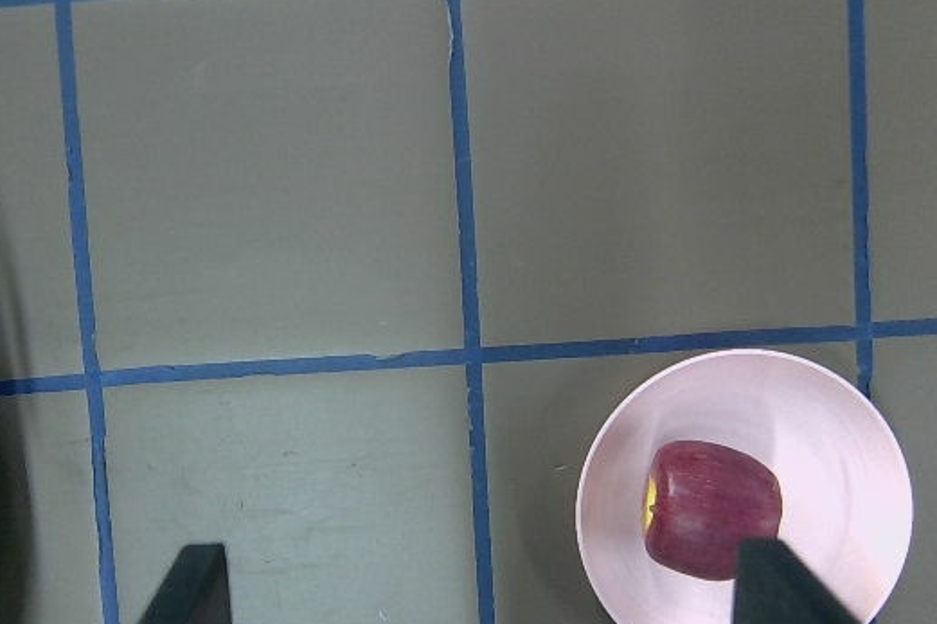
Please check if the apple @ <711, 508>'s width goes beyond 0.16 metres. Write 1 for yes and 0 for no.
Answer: 0
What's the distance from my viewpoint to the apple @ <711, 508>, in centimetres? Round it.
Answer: 45
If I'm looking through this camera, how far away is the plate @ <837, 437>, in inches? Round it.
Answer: 20
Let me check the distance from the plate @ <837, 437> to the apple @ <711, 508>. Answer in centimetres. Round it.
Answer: 12
